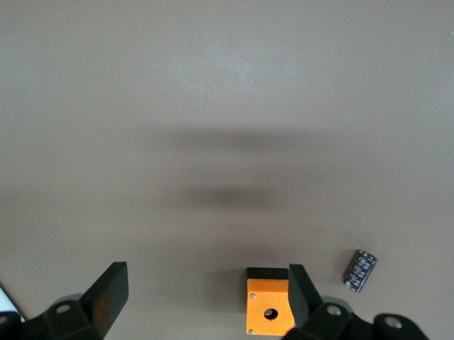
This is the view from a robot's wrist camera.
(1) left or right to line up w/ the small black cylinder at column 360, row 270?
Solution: The small black cylinder at column 360, row 270? right.
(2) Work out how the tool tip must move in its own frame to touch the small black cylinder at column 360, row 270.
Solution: Go 222 millimetres right, 127 millimetres down and 252 millimetres forward.
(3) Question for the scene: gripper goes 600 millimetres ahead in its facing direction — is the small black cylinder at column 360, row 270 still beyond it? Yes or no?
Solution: no
